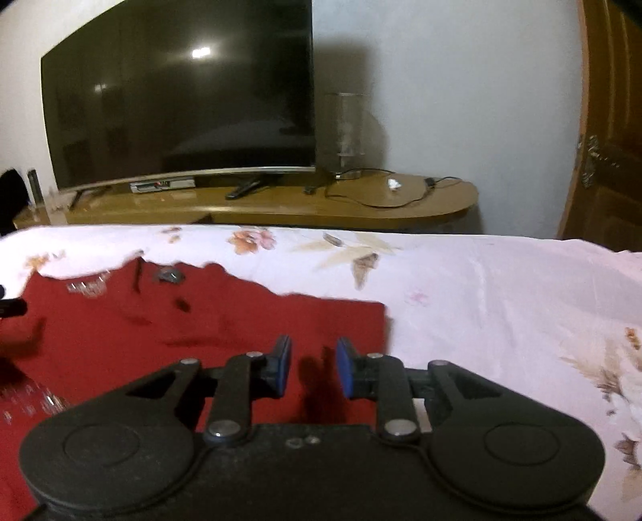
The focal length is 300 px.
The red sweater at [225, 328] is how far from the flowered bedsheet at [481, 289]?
around 0.252 m
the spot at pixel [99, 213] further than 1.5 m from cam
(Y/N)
N
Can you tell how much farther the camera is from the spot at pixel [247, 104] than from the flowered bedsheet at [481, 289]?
around 0.430 m
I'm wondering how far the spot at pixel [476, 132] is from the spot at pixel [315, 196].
around 0.617 m
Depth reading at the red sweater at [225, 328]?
around 0.222 m
